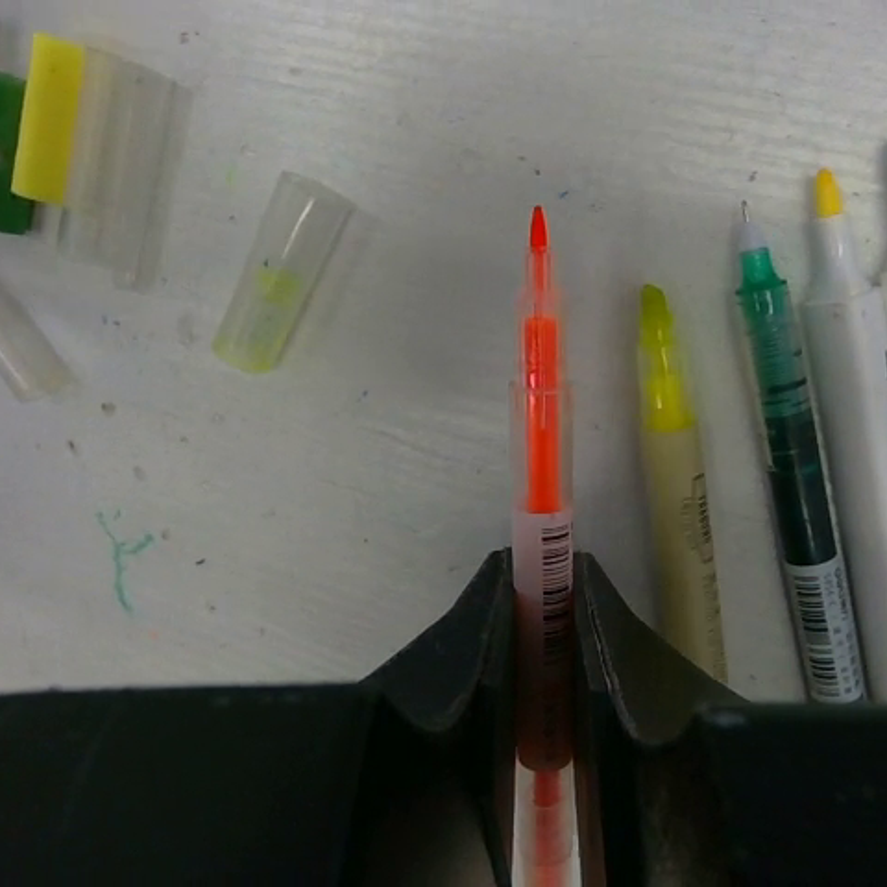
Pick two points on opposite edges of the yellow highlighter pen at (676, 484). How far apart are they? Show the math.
Real size ~ 1.1 cm
Opposite edges: (648, 488), (705, 481)
Size in the image = sqrt((705 - 648)**2 + (488 - 481)**2) = 57 px
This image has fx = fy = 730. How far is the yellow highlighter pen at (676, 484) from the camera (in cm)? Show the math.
Depth = focal length * real size / size in the image = 730 * 1.1 / 57 = 14.1 cm
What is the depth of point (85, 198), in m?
0.150
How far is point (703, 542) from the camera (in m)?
0.138
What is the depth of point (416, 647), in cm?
9.5
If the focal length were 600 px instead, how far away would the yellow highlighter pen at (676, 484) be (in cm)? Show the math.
Depth = focal length * real size / size in the image = 600 * 1.1 / 57 = 11.6 cm
